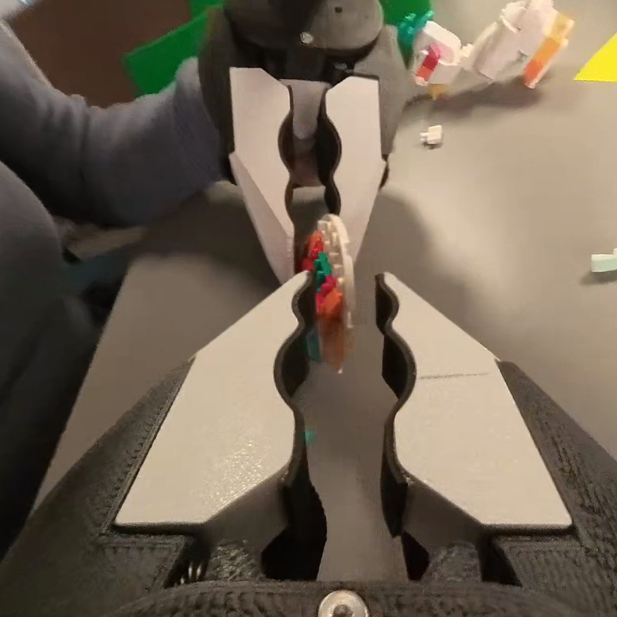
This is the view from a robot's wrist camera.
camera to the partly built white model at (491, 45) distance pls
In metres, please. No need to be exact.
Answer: 0.28 metres
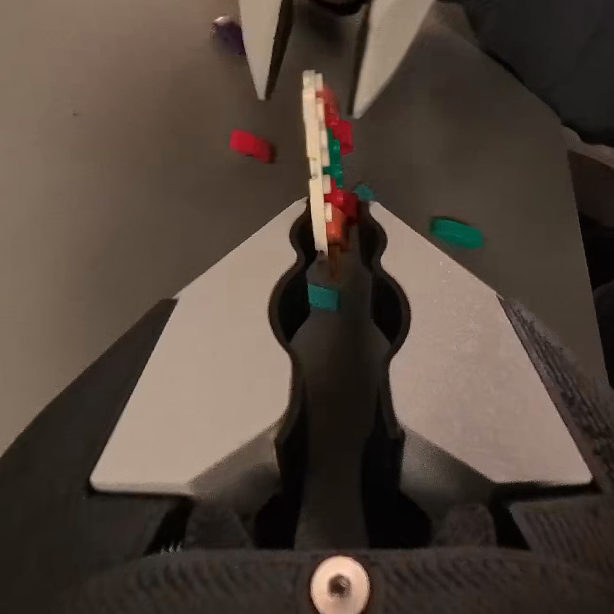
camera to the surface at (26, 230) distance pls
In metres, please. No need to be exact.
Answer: 0.15 metres
